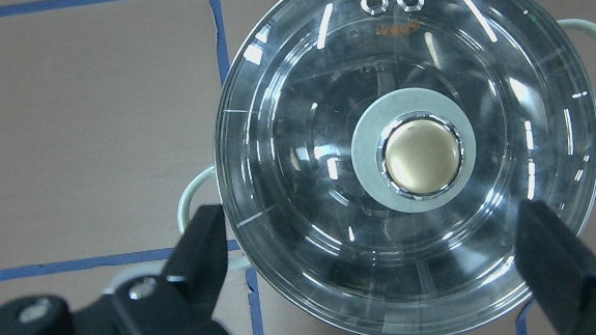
**Question:** distance gripper fingertips→the pot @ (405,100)? Round it.
**Answer:** Roughly 12 centimetres.

